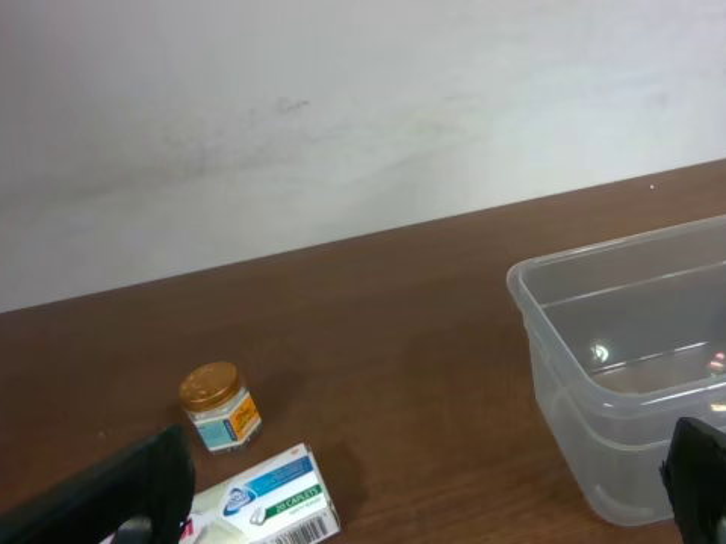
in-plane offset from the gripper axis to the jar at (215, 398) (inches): left 5.5, down 5.4
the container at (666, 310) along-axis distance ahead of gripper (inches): 8.6
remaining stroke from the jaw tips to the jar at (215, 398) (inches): 6.9
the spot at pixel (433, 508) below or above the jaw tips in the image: below
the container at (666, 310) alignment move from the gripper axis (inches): right 6.2, down 3.9
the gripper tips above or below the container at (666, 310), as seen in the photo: below
